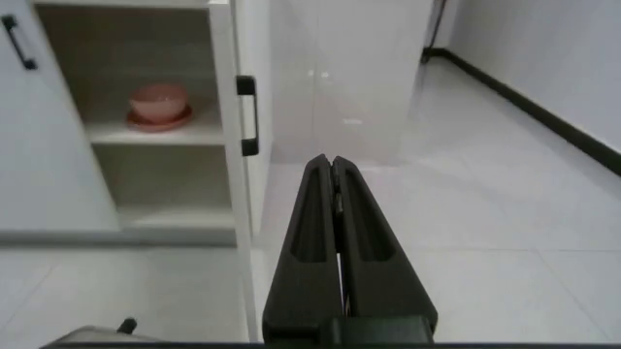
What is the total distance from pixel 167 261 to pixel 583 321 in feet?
3.872

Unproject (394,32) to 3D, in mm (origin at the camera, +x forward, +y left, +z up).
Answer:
(1152, -316, 533)

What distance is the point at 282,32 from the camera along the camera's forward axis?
1.151 metres

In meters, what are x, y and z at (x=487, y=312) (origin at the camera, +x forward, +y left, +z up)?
(0.854, -0.490, -0.373)

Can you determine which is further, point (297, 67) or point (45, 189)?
point (297, 67)

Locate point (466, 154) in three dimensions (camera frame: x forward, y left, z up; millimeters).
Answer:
(1447, -729, 102)

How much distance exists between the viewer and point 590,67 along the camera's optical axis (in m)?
1.493

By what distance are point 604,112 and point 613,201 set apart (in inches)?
19.01

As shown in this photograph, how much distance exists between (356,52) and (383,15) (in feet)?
0.519

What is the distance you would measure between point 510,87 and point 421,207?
1.408m

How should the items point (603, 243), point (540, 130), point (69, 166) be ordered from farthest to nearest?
point (540, 130)
point (603, 243)
point (69, 166)

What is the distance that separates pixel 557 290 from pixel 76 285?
1.388 m

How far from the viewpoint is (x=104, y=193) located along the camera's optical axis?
2.754 ft

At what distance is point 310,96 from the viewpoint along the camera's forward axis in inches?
50.76

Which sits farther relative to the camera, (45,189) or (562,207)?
(562,207)

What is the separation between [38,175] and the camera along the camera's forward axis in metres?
0.816

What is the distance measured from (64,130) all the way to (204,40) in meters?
0.513

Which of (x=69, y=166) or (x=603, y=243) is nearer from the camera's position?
(x=69, y=166)

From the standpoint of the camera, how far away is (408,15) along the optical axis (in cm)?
111.7

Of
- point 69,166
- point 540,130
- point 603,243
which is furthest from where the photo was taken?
point 540,130

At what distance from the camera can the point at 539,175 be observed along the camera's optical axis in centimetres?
133.0

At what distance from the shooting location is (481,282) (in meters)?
0.927

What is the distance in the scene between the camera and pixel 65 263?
93.7 centimetres
